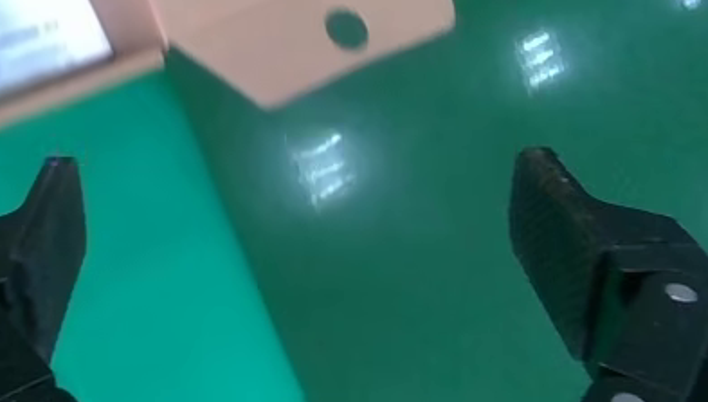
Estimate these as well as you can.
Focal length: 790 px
Please determine how far apart the spot at pixel <496, 372> and the spot at pixel <379, 38> are. Answer in cm.
Close to 24.6 cm.
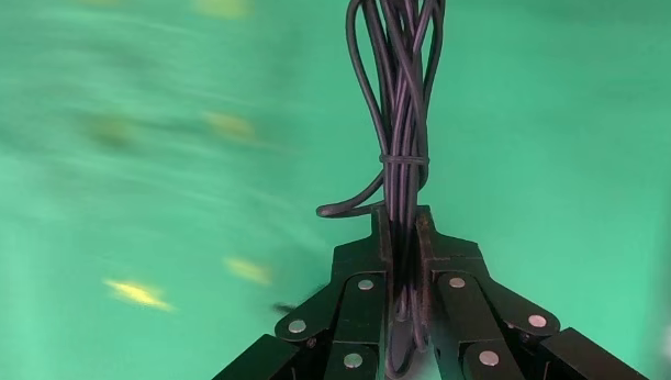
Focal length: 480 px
Please determine how far apart the spot at pixel <125, 154> and the spot at pixel <220, 124> are. Answer in cm.
Close to 5.3 cm.
